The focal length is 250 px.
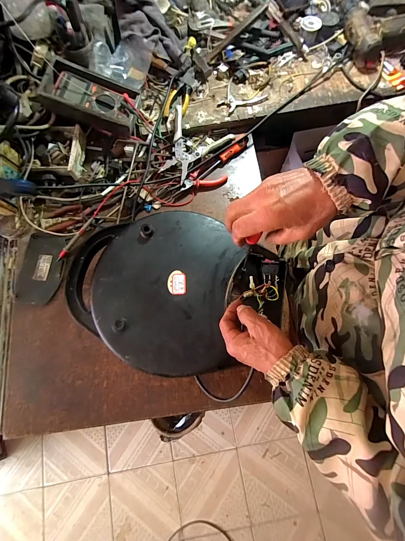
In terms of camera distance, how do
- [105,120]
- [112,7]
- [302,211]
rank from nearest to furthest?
[302,211] → [105,120] → [112,7]

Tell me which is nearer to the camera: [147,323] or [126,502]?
[147,323]

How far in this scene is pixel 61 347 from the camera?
52.5cm

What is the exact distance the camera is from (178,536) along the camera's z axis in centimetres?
102.7

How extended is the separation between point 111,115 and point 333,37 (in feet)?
2.084

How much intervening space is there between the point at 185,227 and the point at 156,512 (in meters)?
1.246

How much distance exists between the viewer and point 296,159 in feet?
4.238

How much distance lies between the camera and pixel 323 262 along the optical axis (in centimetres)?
39.9

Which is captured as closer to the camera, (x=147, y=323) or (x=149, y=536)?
(x=147, y=323)

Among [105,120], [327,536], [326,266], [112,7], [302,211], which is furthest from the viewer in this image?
[327,536]

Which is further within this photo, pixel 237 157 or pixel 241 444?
pixel 241 444

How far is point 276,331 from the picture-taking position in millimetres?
335

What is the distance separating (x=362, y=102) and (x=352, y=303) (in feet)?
1.962

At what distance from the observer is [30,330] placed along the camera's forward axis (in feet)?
1.748

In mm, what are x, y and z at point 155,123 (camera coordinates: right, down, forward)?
(-119, -374, 646)

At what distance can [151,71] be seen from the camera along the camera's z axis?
679 mm

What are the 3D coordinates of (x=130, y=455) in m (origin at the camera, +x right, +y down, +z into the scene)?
(-0.327, 0.837, 1.151)

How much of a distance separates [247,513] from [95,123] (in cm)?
151.1

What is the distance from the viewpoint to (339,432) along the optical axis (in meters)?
0.264

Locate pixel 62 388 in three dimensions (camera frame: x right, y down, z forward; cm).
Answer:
(-27.5, 23.2, 49.9)

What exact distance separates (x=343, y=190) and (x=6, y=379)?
67.0 centimetres

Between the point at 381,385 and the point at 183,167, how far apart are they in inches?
21.89

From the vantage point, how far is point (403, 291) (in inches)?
8.64
